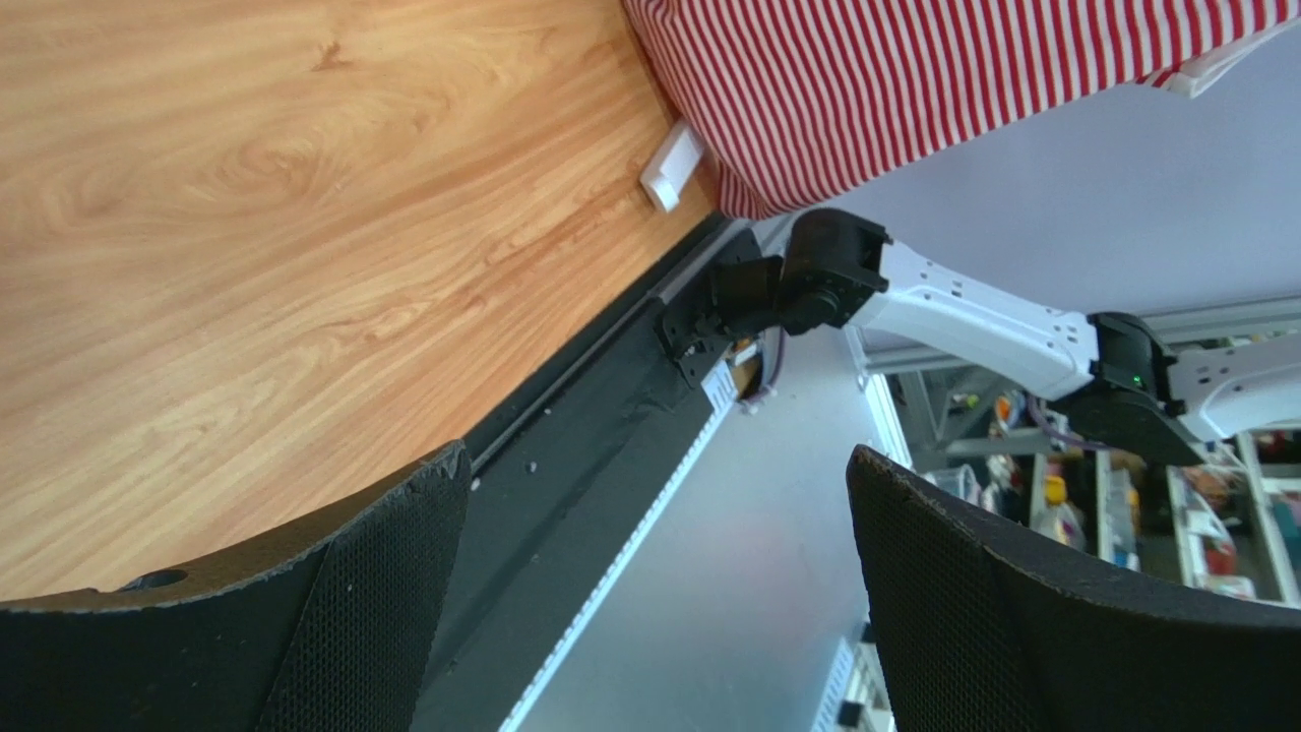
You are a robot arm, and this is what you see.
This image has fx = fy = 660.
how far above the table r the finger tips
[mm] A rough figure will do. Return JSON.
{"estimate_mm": 225}

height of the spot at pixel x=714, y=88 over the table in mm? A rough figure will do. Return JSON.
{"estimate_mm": 61}

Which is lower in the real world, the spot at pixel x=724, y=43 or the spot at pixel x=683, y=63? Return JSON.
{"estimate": "spot at pixel x=683, y=63"}

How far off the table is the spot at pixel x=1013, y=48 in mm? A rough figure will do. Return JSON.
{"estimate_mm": 268}

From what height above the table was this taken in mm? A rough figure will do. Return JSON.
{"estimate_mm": 317}

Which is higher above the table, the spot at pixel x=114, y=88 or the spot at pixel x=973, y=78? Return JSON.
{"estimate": "spot at pixel x=973, y=78"}

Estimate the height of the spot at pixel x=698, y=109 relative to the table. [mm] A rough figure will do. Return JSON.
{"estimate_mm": 41}

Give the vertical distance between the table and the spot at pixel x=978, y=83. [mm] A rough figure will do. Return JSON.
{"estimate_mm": 242}

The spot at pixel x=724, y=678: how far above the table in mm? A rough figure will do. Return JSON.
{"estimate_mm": 0}

